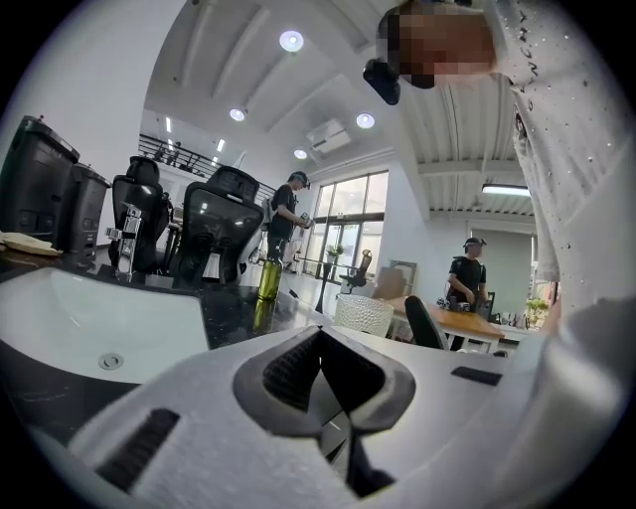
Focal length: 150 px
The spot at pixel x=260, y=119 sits 3.69 m from the camera.
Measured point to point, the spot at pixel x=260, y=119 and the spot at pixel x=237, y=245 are 5.21 m apart.
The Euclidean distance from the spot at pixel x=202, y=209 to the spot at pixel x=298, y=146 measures 5.47 m.
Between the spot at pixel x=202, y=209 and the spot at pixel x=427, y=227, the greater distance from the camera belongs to the spot at pixel x=427, y=227.
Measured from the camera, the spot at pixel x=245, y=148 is 4.45 m away.
